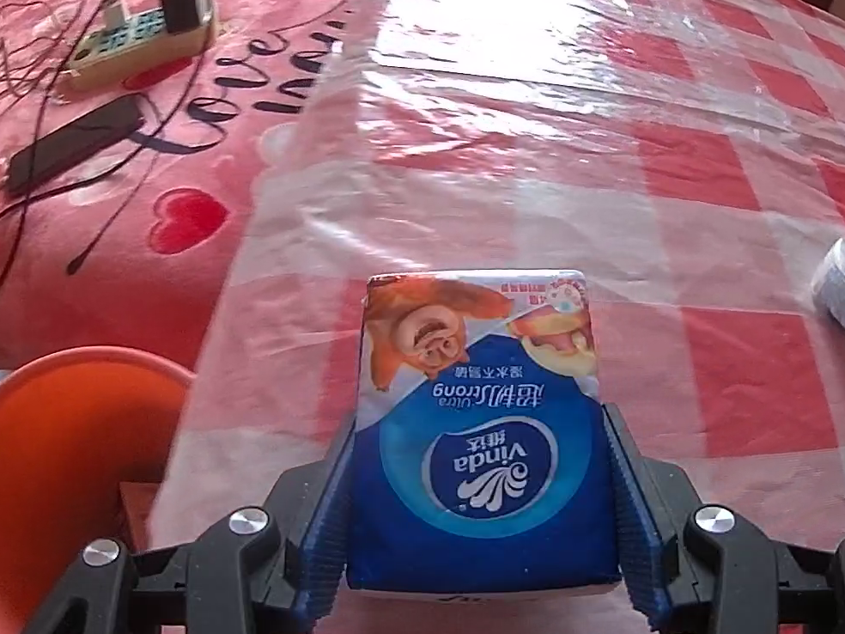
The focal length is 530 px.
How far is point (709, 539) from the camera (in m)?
0.070
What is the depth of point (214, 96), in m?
0.374
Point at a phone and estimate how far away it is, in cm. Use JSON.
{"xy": [63, 149], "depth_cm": 32.4}
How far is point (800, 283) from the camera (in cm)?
18.9
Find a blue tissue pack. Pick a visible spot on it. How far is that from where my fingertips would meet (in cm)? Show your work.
Where the fingertips would meet: at (481, 423), depth: about 13.1 cm
Blue tissue pack: at (483, 486), depth: about 9.5 cm
Ahead = object depth - fingertip depth = 9.5 - 13.1 = -3.6 cm
Right of the fingertips: about 0.0 cm
Down from the fingertips: about 0.3 cm
Distance = sqrt(ahead^2 + right^2 + down^2) = sqrt((-3.6)^2 + 0.0^2 + 0.3^2) = 3.6 cm
